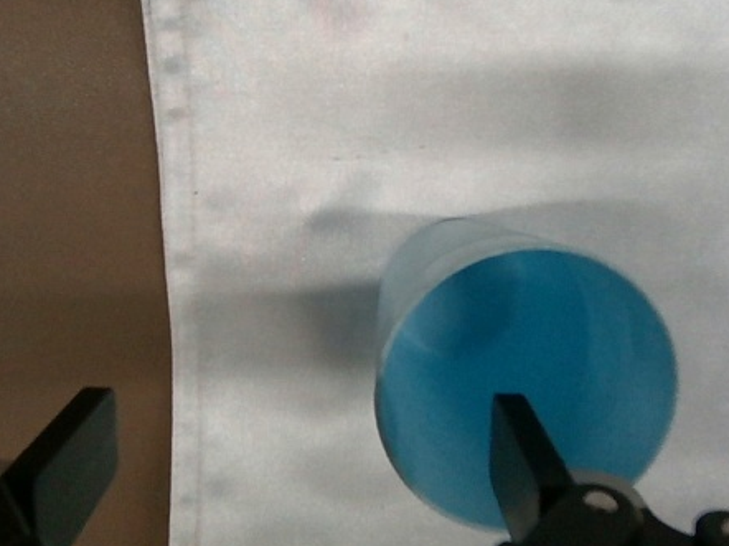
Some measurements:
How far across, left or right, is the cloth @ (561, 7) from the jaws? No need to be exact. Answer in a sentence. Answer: The lateral offset of the cloth from the gripper fingertips is 0.09 meters right.
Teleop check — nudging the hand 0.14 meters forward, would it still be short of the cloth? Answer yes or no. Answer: no
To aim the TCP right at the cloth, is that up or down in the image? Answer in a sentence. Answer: As shown by the wrist cam, the gripper reaches the cloth in aim by moving up.
